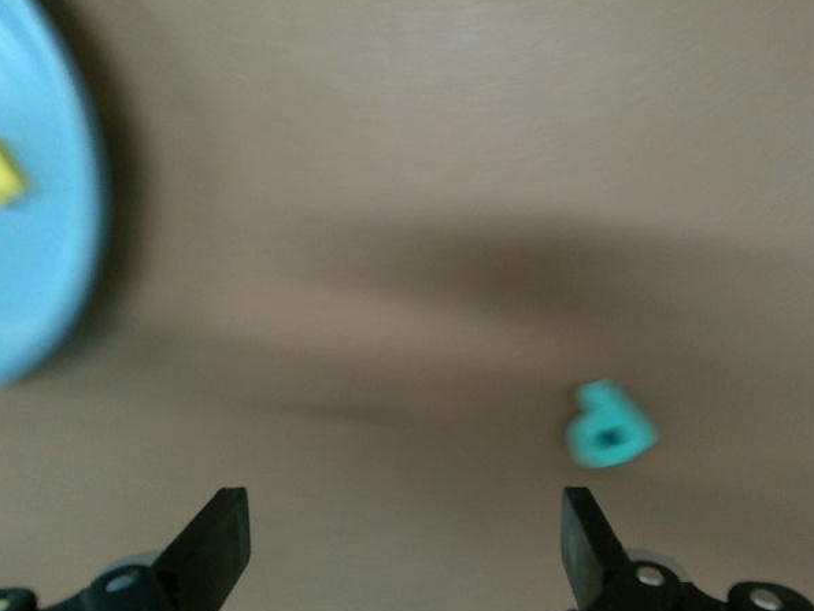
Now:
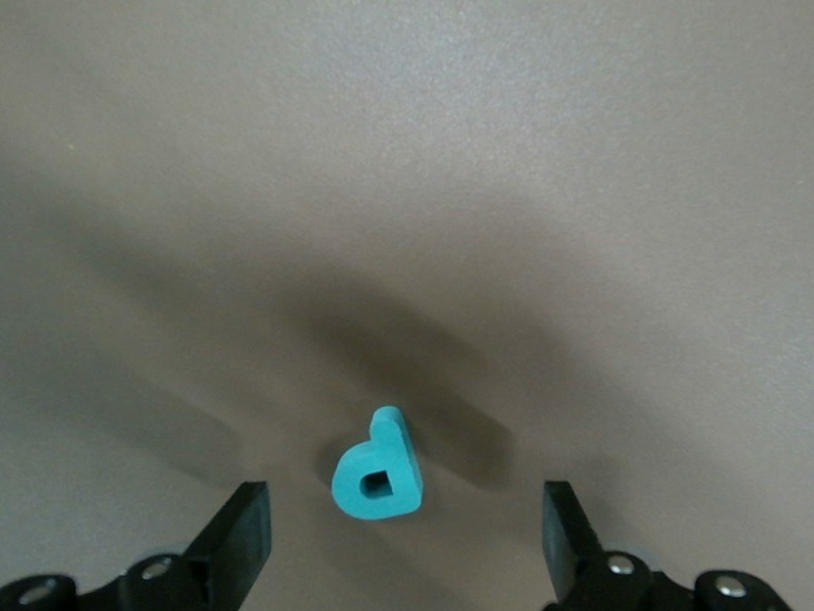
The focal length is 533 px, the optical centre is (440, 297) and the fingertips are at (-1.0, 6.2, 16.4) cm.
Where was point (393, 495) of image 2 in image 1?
[631, 440]
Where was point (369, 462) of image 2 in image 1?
[594, 425]
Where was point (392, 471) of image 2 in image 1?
[622, 426]
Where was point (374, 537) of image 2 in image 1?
[631, 474]
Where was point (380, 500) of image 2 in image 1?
[620, 447]
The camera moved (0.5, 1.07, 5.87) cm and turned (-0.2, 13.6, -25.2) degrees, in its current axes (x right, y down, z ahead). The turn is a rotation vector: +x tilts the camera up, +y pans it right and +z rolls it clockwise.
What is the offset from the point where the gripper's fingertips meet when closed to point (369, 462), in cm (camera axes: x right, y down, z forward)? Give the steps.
In image 1: (594, 425)
Lens distortion: small
Corrected for the turn = (594, 425) rotated by (0.2, -13.6, 25.2) degrees = (401, 445)
Disparity in x = 401 − 369 = 32 px
Pixels from centre = 401 − 440 = -39 px
Depth = (focal length × move right − pixels from centre × move ahead) / disparity = (533 × 0.5 − (-39) × 5.87) / 32 = (266.5 − (-228.93)) / 32 = 495.43 / 32 = 15.5 cm
Right of the camera = (x − centre x) × depth / focal length = (369 − 440) × 15.5 / 533 = -2.1 cm
Down from the camera = (y − centre y) × depth / focal length = (462 − 297) × 15.5 / 533 = 4.8 cm
From the fingertips = (right, down, depth) − fingertips = (-2.1, 4.8, 15.5) − (-1.0, 6.2, 16.4) = (-1.1, -1.4, -0.9) cm
Would closing now pinch that exact spot? maybe
